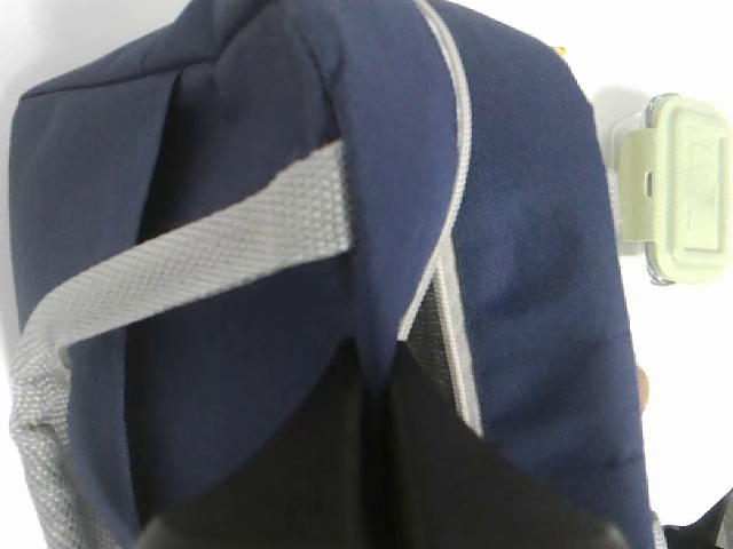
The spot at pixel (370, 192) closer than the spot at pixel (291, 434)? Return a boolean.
false

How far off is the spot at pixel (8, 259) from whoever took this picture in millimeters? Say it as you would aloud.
two hundred seventy-four millimetres

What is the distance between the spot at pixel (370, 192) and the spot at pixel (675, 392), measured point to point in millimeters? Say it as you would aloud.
five hundred fifteen millimetres

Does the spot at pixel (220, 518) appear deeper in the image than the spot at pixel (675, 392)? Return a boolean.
false

